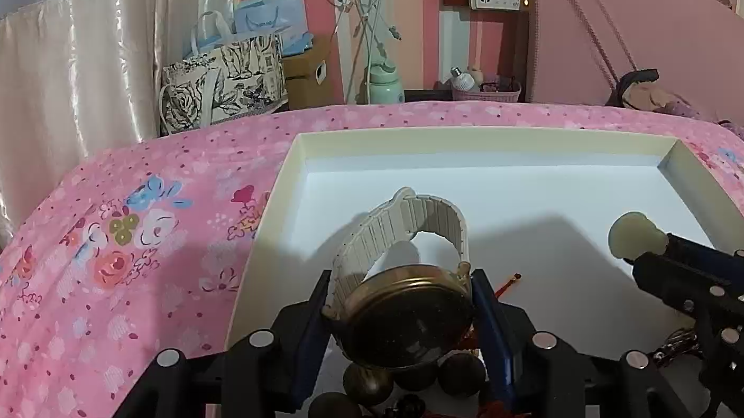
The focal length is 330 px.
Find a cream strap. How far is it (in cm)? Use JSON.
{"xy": [409, 214], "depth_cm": 15.1}
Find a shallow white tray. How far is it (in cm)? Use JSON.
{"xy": [541, 195], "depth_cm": 21.3}
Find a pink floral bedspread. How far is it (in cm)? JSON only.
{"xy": [130, 262], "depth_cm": 16.4}
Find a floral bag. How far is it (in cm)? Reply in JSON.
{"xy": [238, 79], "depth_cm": 48.8}
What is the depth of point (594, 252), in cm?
17.5
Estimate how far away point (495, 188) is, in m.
0.22
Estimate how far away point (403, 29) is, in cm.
83.8
